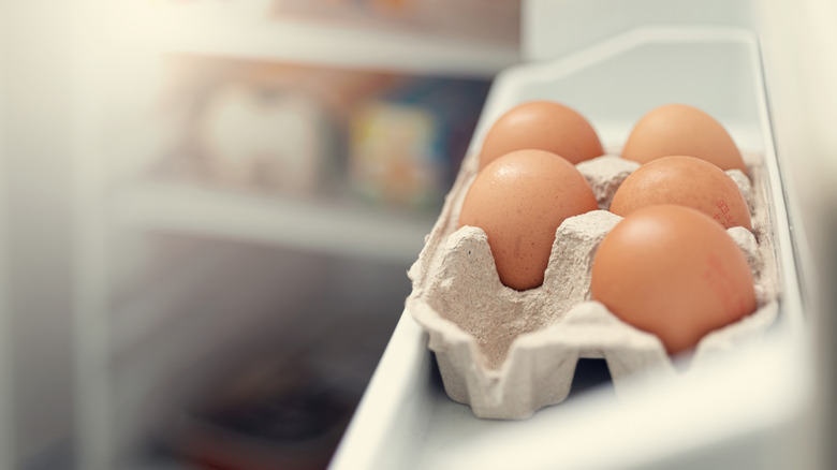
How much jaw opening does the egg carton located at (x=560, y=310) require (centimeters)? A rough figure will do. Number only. 10
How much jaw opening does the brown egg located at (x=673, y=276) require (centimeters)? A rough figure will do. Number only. 4
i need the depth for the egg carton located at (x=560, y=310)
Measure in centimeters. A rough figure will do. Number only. 37
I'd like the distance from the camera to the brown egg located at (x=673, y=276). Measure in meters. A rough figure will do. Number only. 0.32
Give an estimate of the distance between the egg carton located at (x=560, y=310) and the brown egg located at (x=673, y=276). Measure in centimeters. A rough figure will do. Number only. 6
